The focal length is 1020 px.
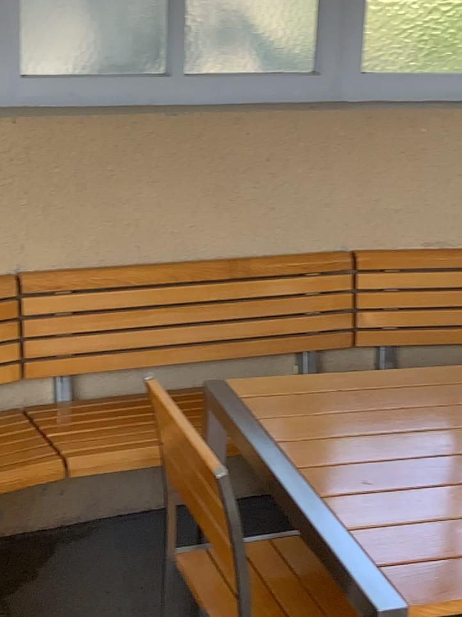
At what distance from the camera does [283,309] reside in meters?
3.21

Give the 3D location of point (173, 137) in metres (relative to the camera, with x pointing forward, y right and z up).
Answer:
(2.99, -0.17, 0.51)

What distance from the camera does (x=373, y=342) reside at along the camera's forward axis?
3324 mm

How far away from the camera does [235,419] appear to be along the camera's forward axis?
2.22m

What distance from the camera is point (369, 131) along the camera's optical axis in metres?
3.20

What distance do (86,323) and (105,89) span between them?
687 millimetres

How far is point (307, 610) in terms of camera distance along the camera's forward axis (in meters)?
2.08

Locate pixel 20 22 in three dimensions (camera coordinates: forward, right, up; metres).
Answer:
(2.84, -0.61, 0.82)

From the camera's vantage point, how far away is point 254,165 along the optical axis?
312cm

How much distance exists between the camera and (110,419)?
2914mm

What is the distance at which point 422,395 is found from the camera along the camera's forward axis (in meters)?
2.39

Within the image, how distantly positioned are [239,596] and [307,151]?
154 cm

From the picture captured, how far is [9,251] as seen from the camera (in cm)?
289

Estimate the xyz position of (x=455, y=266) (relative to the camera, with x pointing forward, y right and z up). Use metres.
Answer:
(3.36, 0.72, 0.14)
